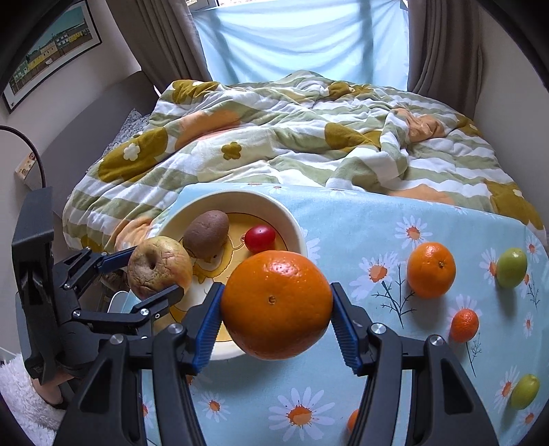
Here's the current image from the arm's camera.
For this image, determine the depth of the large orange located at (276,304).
85 mm
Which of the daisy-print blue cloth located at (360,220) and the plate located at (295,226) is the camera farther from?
the daisy-print blue cloth
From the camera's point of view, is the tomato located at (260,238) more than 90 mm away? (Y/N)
Y
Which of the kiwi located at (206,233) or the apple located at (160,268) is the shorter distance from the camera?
the apple
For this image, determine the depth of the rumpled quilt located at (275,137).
612 mm
